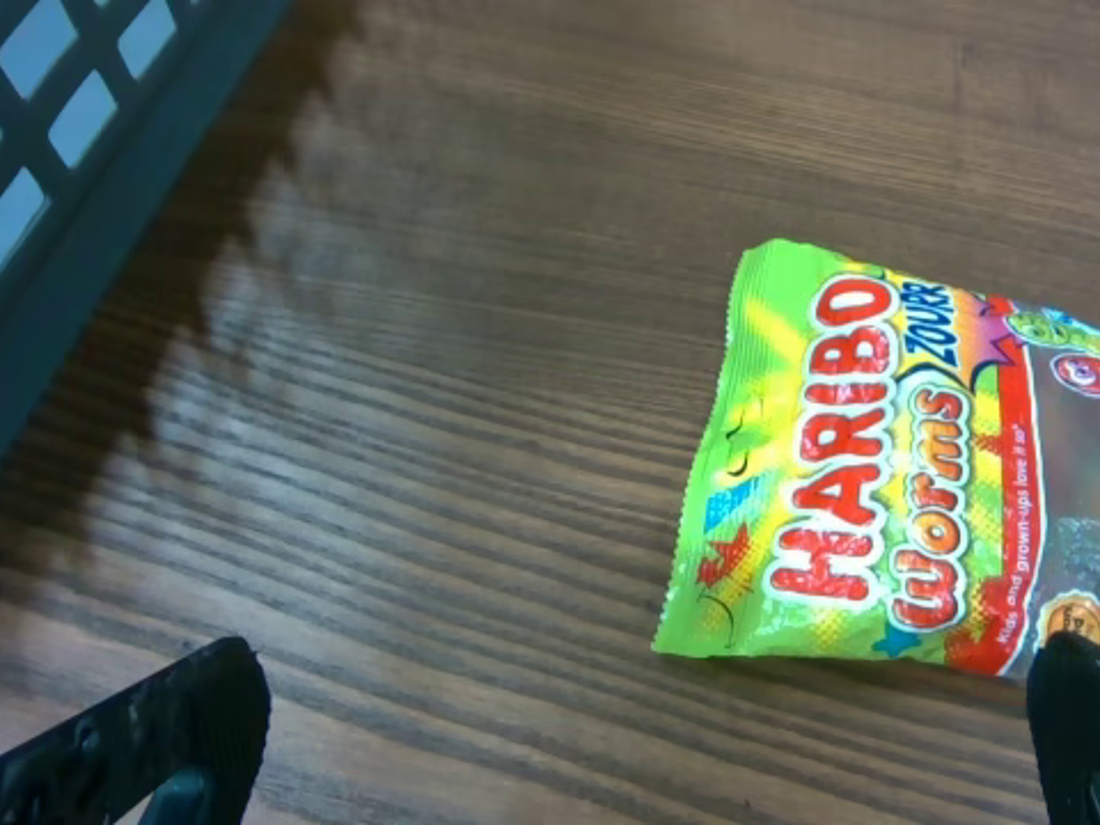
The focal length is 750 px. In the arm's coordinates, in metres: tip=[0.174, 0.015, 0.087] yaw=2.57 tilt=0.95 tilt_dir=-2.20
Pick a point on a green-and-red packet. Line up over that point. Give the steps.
Green-and-red packet: pixel (995, 477)
Spot straight below the gripper: (614, 740)
Offset right in the picture ≈ 0.091 m
Offset up in the picture ≈ 0.058 m
Picture right, in the arm's axes = (cos(yaw), sin(yaw)) = (cos(2.57), sin(2.57)) = (-0.841, 0.541)
Picture up, in the arm's axes = (-sin(yaw), cos(yaw)) = (-0.541, -0.841)
Move = offset right × picture right + offset up × picture up = 0.091 × (-0.841, 0.541) + 0.058 × (-0.541, -0.841) = (-0.108, 0.000) m
Goal = tip + move = (0.174, 0.015) + (-0.108, 0.000) = (0.066, 0.015) m
Length of the move = √((-0.108)² + 0.000²) = 0.108 m
Lined up before the move (within 0.02 m)? 0.108 ≥ 0.02, so no
